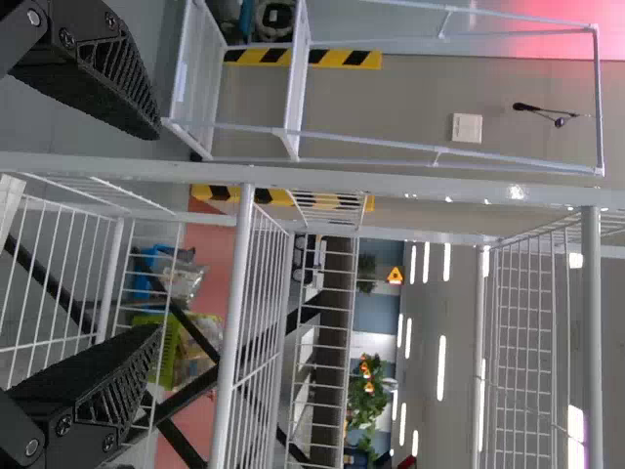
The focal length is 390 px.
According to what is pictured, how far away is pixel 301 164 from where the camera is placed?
1.630 m

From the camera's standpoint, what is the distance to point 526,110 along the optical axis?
1.574m

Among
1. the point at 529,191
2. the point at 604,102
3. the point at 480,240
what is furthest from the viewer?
the point at 604,102

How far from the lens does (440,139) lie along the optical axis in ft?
5.232

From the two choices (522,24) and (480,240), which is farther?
(522,24)

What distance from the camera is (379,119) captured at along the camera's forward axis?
164.2cm

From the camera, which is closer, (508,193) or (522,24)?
(508,193)

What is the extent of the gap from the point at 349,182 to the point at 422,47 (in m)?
1.626

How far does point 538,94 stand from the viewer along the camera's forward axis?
5.190 feet

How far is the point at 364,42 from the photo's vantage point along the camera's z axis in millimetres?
1691

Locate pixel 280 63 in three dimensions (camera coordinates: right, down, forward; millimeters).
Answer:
(-141, -763, 1740)

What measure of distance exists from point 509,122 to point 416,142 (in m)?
0.386

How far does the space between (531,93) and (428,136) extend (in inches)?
18.33

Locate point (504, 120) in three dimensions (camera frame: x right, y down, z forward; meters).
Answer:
(0.798, -0.456, 1.578)

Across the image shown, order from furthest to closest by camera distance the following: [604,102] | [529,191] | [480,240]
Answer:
[604,102]
[480,240]
[529,191]

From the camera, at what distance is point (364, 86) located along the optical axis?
167.7 centimetres

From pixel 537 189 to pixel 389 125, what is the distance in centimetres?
142.0

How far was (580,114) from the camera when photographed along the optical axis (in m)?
1.532

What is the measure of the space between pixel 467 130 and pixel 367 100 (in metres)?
0.437

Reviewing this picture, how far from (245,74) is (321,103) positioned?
0.385 m

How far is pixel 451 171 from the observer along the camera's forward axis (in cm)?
157.4

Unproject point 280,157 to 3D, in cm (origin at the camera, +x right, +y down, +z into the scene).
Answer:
(-13.1, -31.0, 163.3)

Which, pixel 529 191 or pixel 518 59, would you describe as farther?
pixel 518 59
